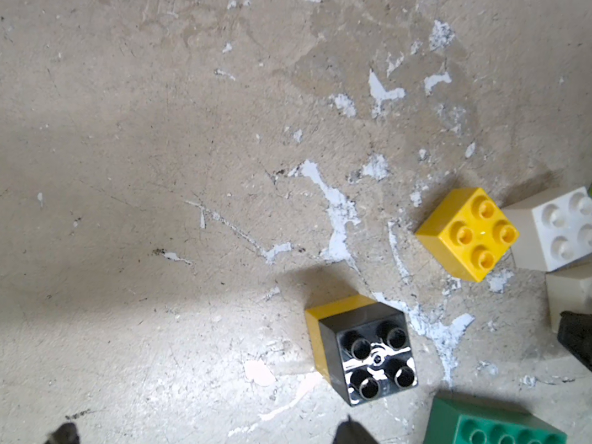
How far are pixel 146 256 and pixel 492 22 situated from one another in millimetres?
218

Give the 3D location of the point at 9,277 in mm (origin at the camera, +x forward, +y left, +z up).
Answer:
(151, 136, -25)

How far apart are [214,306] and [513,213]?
166mm

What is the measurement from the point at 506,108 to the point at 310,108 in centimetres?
11.1

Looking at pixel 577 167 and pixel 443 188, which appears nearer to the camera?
pixel 443 188

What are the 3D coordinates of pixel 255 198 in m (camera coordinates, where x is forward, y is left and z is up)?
(0.190, 0.023, 0.011)

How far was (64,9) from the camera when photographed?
0.159m

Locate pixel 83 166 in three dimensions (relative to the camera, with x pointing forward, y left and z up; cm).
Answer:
(16.2, 10.2, 2.5)

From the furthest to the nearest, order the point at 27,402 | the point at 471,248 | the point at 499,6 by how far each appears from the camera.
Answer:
the point at 499,6
the point at 471,248
the point at 27,402

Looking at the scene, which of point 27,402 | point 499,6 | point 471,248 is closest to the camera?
point 27,402

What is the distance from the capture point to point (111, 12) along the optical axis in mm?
166

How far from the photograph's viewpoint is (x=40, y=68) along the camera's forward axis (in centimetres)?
15.5

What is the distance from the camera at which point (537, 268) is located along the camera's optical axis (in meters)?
0.227

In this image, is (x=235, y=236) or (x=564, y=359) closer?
(x=235, y=236)

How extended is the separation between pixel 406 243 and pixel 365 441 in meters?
0.140

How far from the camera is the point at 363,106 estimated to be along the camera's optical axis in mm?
208

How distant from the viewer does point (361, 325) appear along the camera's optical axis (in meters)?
0.167

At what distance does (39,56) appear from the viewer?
15.5 centimetres

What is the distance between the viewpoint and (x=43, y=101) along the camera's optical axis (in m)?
0.156

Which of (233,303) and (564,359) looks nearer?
(233,303)

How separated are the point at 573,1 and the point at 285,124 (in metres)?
0.175

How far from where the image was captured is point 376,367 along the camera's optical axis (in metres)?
0.170

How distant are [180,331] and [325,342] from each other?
0.071 m
